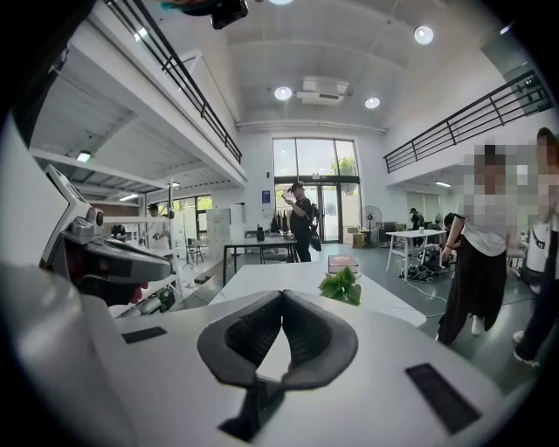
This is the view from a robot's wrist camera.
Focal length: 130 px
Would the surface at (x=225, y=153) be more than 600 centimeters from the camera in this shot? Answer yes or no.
No
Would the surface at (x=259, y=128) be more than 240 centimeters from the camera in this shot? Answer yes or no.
Yes
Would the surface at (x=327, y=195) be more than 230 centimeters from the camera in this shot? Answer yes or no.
Yes
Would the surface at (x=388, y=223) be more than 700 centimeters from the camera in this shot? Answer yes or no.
No
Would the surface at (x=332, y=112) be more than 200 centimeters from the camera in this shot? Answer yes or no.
Yes
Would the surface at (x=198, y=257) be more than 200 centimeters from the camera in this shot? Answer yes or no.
Yes
